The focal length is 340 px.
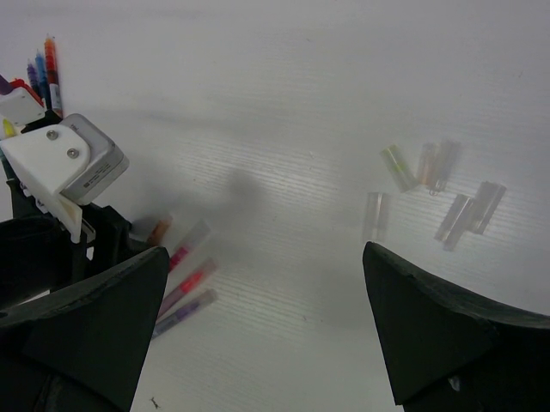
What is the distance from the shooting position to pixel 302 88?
30.5 centimetres

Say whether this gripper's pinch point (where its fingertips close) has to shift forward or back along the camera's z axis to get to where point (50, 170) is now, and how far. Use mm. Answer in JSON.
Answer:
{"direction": "forward", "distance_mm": 38}

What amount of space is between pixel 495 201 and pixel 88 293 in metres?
0.274

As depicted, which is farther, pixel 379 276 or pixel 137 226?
pixel 137 226

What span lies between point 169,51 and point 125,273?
0.311m

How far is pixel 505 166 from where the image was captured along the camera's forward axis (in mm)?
254

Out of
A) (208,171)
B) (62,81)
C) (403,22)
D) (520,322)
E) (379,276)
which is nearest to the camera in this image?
(520,322)

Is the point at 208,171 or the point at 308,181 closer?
the point at 308,181

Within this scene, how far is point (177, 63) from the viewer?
1.140 ft

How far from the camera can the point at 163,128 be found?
0.350 meters

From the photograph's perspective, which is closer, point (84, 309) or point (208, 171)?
point (84, 309)

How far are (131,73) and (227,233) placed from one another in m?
0.208

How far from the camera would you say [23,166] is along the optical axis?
18.6 centimetres

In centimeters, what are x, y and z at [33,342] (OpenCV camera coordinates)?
(-4.9, 2.7, 6.7)

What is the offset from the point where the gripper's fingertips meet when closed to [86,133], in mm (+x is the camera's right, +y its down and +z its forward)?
(-105, -63, 45)

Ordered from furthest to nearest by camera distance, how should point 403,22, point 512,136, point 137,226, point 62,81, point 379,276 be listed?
1. point 62,81
2. point 137,226
3. point 403,22
4. point 512,136
5. point 379,276

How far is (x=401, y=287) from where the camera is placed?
0.338 ft

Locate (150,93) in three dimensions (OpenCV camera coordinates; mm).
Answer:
(-133, -122, 356)

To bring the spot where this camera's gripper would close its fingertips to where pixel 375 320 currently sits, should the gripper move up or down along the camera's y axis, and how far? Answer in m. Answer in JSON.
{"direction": "down", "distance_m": 0.024}

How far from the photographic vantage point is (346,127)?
29.2 cm

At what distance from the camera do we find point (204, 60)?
13.32 inches

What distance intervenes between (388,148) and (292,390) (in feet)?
0.737

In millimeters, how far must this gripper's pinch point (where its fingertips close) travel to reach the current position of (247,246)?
169

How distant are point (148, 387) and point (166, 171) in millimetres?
222

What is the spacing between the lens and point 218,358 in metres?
0.321

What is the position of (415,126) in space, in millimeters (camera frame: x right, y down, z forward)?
(113, -67, 275)

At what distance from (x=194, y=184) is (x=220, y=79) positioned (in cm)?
10.6
